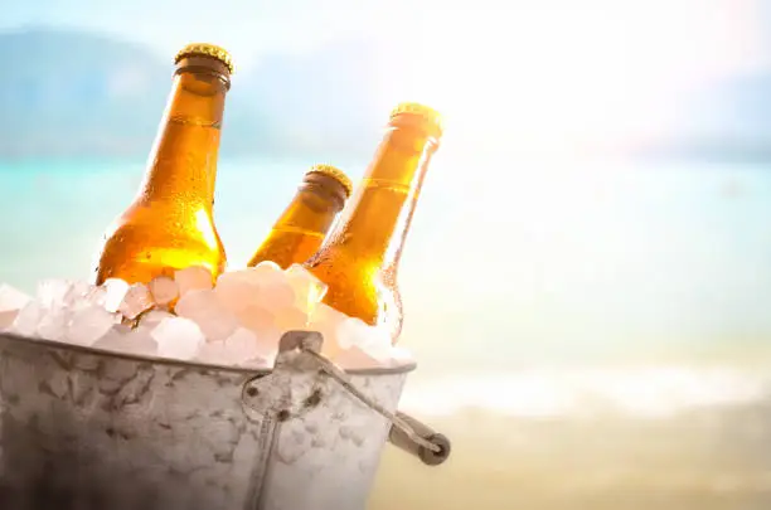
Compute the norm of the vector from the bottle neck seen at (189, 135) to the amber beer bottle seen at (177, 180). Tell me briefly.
approx 1.0 inches

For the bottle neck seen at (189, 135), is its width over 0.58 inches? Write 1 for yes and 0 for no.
1

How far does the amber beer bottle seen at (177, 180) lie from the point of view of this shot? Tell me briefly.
The amber beer bottle seen at (177, 180) sits about 27.5 inches away.

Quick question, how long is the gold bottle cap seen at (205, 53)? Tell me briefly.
Roughly 1.1 inches.

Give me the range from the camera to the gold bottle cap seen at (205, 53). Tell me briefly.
Its depth is about 27.5 inches.

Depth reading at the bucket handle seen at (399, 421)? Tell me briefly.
Roughly 23.9 inches.

